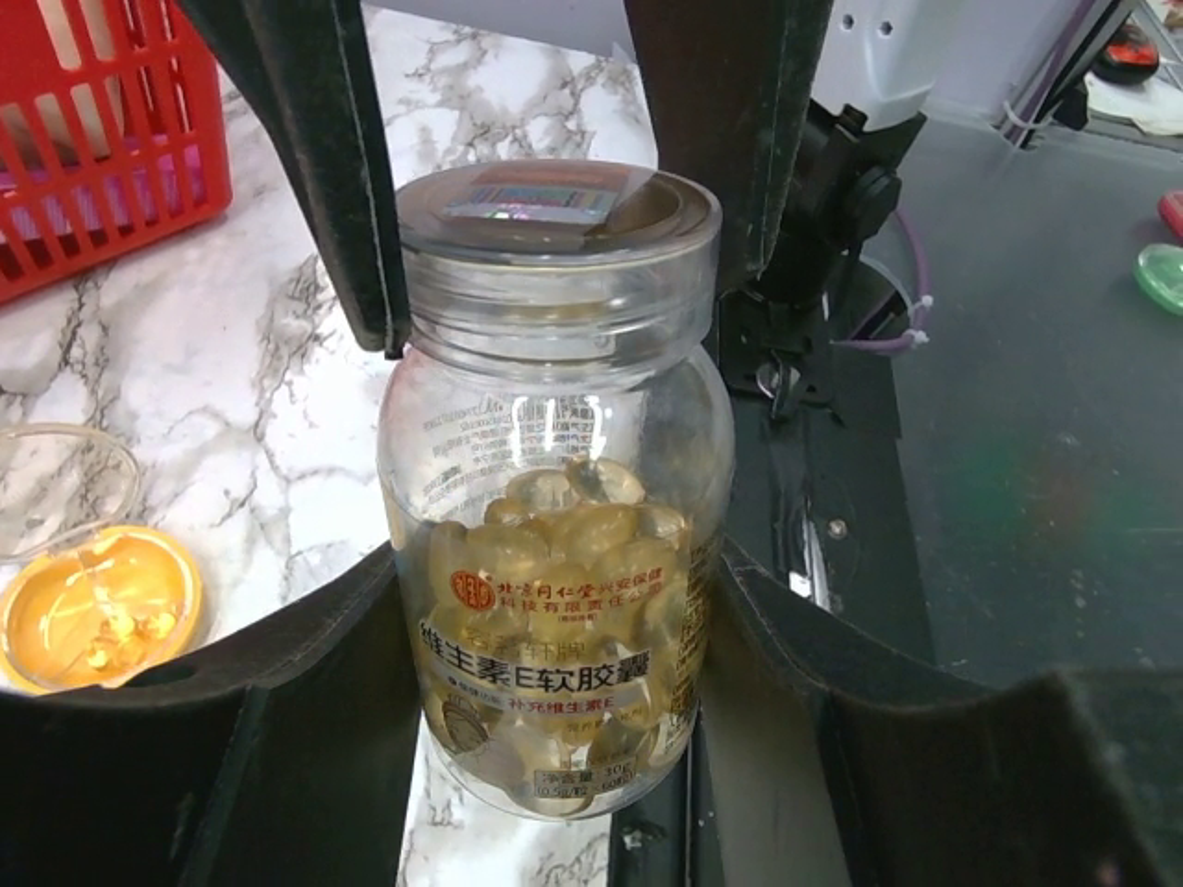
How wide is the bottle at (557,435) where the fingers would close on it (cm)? 4.6 centimeters.
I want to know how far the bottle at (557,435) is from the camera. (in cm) 7.9 centimeters.
